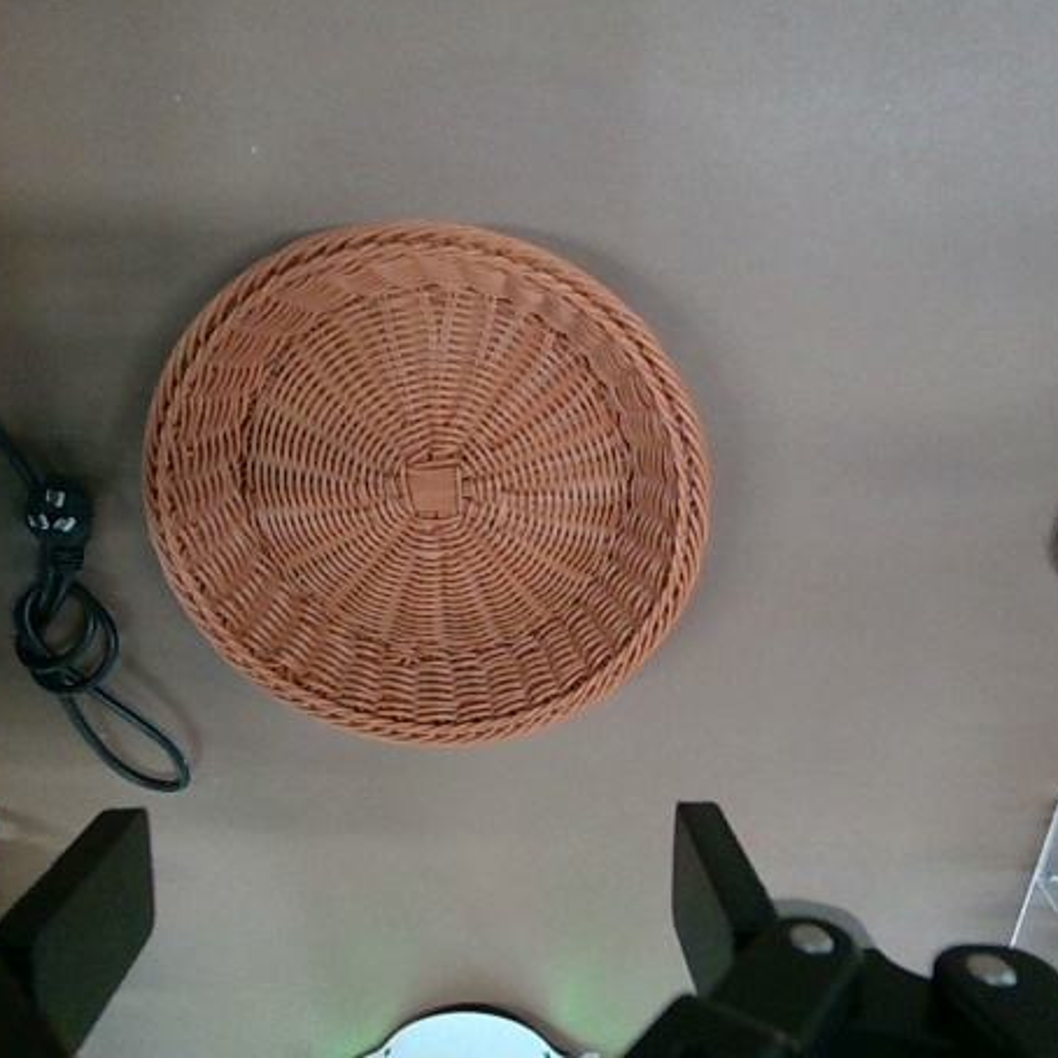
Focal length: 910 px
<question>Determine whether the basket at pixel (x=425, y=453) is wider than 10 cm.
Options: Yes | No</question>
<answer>Yes</answer>
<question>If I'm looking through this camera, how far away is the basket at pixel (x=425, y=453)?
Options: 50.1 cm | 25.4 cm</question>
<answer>50.1 cm</answer>
